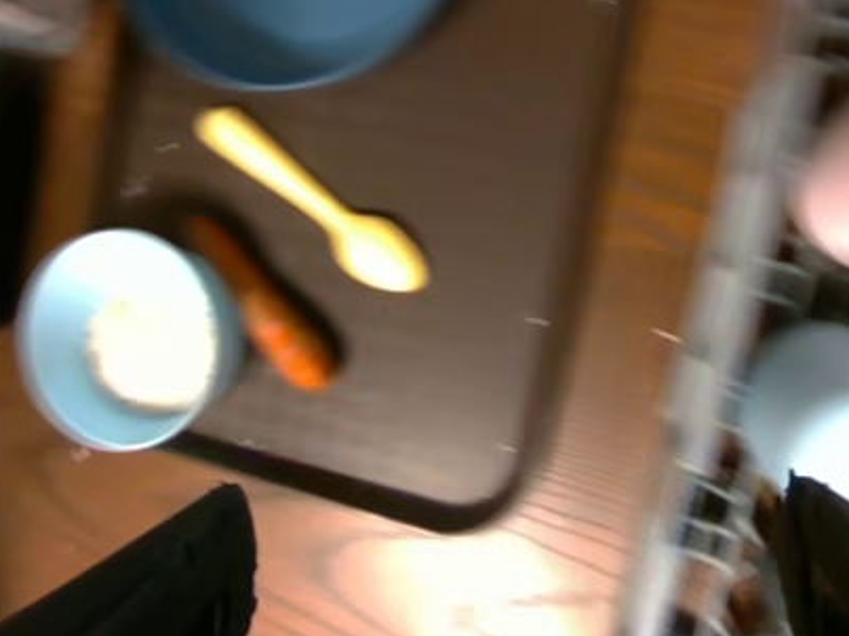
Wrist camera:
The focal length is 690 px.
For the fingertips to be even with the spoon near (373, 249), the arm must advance 280 mm.
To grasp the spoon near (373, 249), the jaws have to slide left.
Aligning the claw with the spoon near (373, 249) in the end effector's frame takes 72 mm to the left and 65 mm down.
